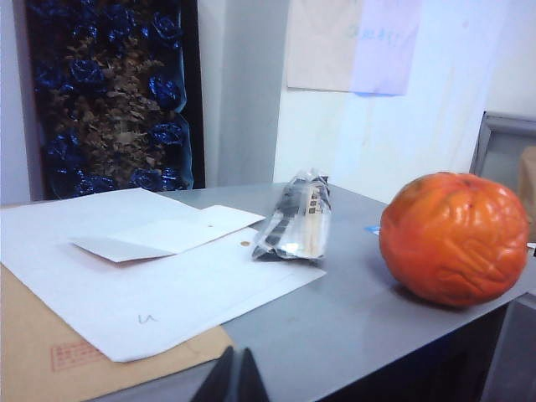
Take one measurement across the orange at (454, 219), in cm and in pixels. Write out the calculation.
True size ≈ 7.2 cm
Edge pixels: (449, 305), (457, 173)
Size in the image = sqrt((457 - 449)^2 + (305 - 173)^2) = 132 px
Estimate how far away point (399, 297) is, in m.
0.221
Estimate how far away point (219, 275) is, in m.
0.219
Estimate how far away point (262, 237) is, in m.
0.272
